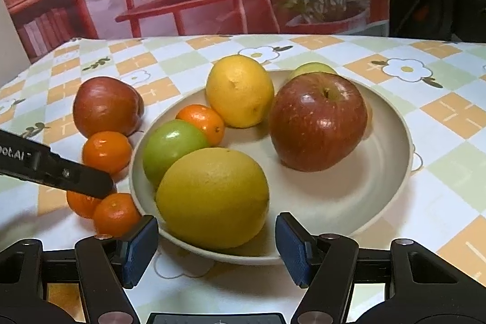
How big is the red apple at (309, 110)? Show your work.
True span ≈ 5.9 cm
Opposite edges: (289, 80), (342, 159)
Apparent span = sqrt((342 - 289)^2 + (159 - 80)^2) = 95 px
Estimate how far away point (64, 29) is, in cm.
82.0
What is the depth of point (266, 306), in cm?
16.1
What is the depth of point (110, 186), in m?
0.219
